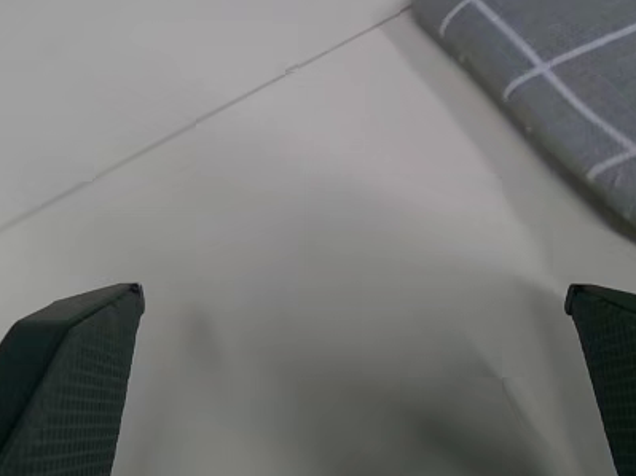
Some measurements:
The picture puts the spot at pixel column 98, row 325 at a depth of 83mm.
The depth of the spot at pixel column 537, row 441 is 108mm.
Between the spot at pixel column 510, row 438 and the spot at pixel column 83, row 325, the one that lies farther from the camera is the spot at pixel column 510, row 438.
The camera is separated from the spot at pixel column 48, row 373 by 67mm.
